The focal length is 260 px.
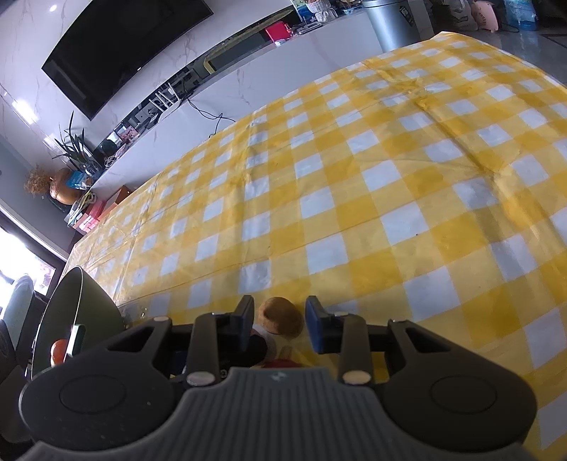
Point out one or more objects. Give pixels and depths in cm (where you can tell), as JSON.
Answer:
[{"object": "bowl", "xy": [70, 308], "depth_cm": 29.3}, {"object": "orange", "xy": [59, 349]}, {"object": "tomato", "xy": [282, 362], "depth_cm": 14.4}]

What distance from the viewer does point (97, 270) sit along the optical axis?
42.1 cm

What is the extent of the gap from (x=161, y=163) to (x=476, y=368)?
1981 millimetres

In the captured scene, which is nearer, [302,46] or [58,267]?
[302,46]

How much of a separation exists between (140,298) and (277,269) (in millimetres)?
190

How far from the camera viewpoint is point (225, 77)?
132.7 centimetres

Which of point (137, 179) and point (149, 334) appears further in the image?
point (137, 179)

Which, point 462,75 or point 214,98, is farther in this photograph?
point 214,98

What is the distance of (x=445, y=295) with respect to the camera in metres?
0.13

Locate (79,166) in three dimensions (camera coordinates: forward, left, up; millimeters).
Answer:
(1711, 1680, 611)

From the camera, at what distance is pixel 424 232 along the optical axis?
0.529 feet

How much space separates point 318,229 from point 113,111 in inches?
83.14

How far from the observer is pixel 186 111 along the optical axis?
1458mm

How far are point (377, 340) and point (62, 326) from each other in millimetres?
419

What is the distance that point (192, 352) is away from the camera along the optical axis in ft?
0.22

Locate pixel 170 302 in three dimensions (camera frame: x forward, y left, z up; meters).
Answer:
(0.254, 0.112, -0.066)

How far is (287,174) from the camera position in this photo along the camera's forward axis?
27.4 cm

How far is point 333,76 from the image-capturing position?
372 mm
